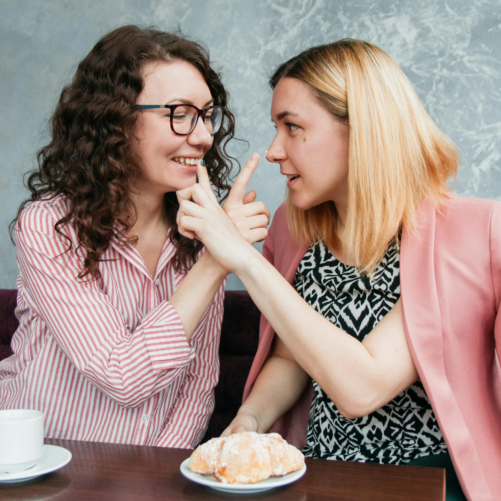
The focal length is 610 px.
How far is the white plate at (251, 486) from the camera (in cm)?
74.8
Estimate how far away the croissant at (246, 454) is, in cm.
77.1
